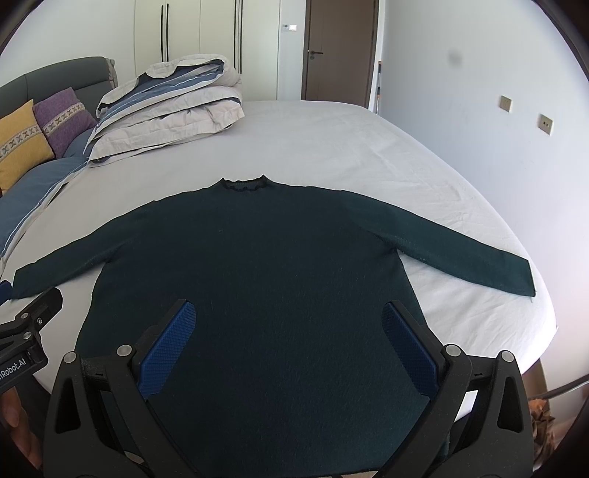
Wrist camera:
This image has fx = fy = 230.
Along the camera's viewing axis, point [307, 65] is 228 cm out.
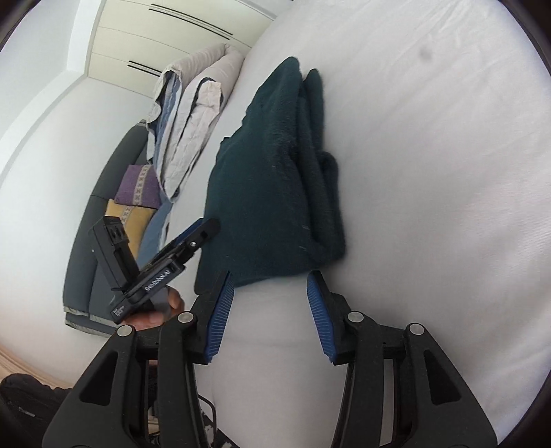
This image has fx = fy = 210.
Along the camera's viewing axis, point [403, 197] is 10 cm out.
